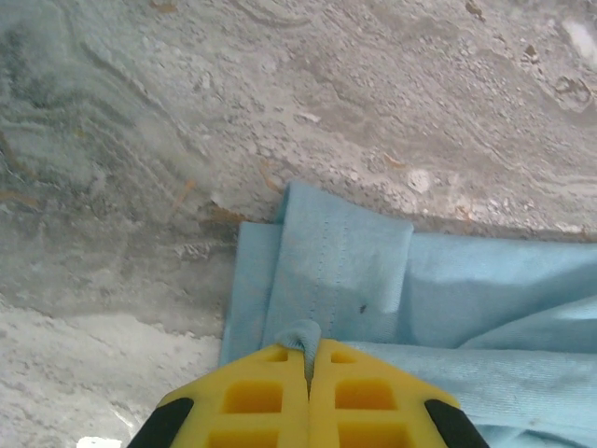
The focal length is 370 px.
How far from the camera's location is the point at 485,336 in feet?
0.497

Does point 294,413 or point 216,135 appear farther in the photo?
point 216,135

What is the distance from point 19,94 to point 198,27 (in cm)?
6.5

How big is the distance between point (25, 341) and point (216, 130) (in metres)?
0.097

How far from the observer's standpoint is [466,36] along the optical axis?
161 millimetres

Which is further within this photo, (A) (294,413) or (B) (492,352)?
(B) (492,352)

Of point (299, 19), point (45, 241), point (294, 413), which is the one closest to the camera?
point (294, 413)

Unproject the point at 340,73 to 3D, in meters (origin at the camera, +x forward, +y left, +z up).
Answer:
(0.148, -0.015, 0.061)

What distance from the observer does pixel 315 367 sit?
0.075m

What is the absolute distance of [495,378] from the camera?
131mm

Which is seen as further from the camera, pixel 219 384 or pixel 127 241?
pixel 127 241

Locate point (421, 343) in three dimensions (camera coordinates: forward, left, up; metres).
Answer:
(0.149, -0.048, -0.048)

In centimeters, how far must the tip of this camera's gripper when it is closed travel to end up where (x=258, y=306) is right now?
4.4

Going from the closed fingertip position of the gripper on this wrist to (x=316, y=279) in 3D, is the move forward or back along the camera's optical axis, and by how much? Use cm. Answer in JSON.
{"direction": "forward", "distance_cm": 3.9}

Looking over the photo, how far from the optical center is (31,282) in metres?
0.122

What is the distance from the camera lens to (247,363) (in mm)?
77

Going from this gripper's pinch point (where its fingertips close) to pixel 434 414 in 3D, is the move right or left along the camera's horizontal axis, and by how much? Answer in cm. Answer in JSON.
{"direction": "right", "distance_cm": 2.0}

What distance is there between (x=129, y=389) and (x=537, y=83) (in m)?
0.216

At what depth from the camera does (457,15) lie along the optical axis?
16.0 cm

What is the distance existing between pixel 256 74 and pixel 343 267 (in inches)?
3.17

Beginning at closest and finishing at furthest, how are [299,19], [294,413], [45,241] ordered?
[294,413]
[45,241]
[299,19]

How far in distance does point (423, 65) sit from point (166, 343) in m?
0.152

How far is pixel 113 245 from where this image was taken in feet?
0.420

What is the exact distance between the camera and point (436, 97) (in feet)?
0.516

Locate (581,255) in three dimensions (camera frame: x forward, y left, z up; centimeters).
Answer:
(16.5, -12.7, -1.4)

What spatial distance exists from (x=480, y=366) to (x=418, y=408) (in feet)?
0.287

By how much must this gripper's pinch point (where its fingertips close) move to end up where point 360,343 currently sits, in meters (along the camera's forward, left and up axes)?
(0.038, -0.019, -0.007)
